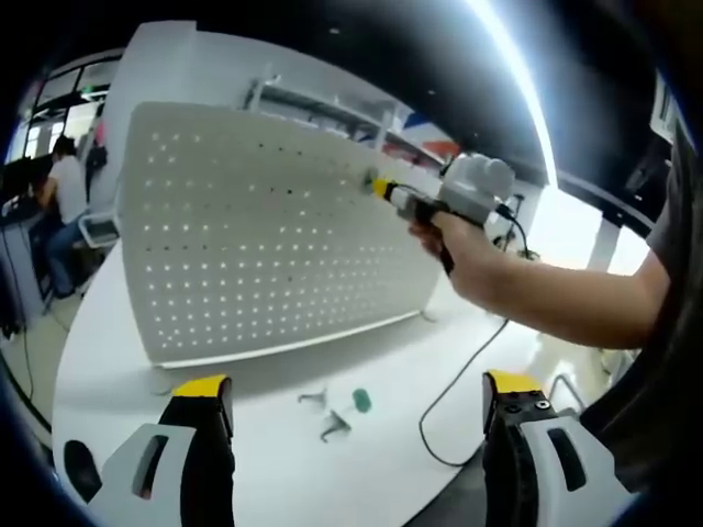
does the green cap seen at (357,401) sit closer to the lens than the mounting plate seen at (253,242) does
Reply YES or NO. NO
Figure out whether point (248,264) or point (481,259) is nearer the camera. It's point (481,259).
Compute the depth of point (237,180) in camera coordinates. The depth is 23.3 cm.
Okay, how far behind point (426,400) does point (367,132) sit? 254.4 cm farther.
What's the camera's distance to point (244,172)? Estimated at 23.4 cm.
